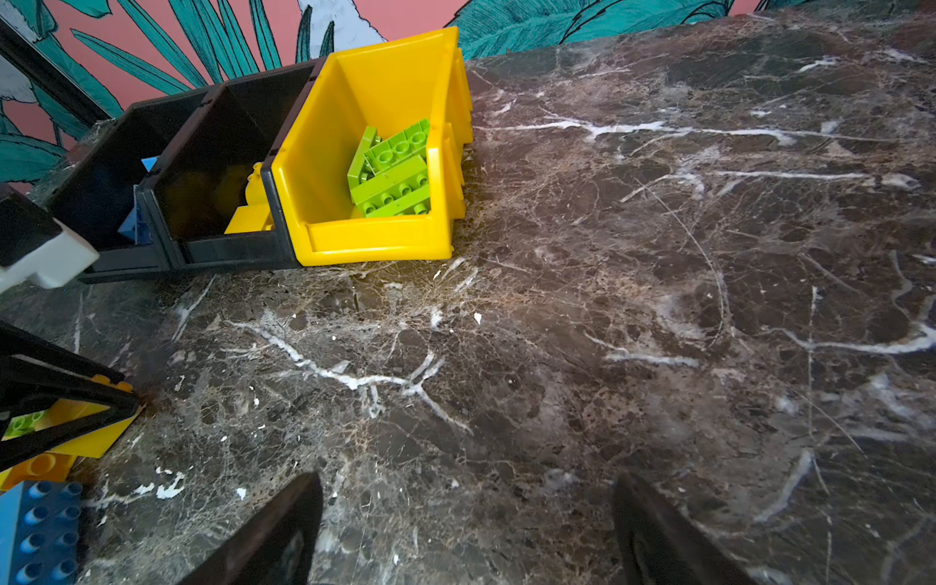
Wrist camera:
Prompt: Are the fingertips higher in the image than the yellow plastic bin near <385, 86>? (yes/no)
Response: No.

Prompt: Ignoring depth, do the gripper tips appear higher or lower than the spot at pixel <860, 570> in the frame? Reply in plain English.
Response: The gripper tips are higher in the frame.

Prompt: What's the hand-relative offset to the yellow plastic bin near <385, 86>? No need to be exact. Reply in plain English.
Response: Estimate: 69 mm to the left, 119 mm up and 291 mm forward.

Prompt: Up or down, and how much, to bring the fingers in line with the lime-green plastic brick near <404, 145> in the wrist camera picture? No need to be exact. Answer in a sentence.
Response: It's 75 mm up.

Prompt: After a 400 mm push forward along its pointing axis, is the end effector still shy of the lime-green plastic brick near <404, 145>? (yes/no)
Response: no

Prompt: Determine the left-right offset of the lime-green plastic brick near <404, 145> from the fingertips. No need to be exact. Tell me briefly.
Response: From here, 47 mm to the left.

